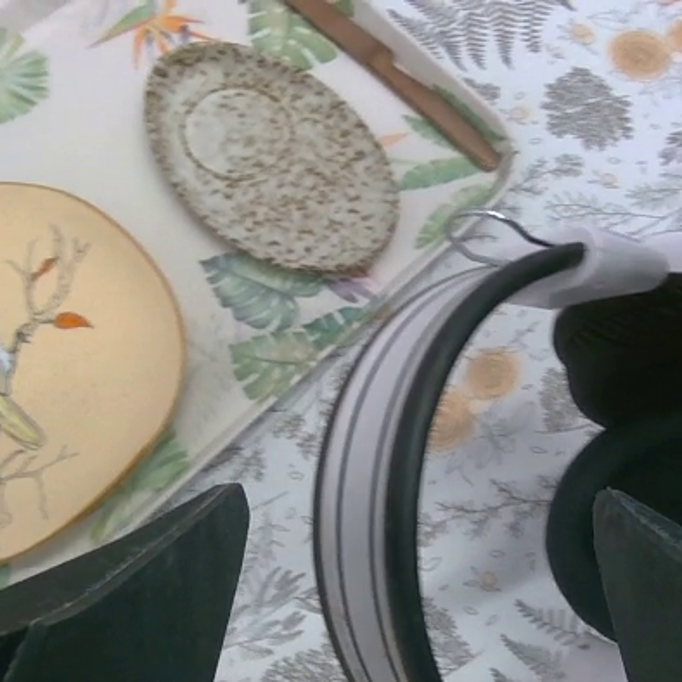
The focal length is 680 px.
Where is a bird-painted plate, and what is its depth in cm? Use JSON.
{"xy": [35, 329], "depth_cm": 36.7}
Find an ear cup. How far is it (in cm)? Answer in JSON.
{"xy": [629, 350], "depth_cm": 24.2}
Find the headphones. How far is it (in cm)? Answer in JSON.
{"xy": [663, 315], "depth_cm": 22.3}
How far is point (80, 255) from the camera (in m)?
0.372
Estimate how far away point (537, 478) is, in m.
0.380
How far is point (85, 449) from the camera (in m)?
0.351
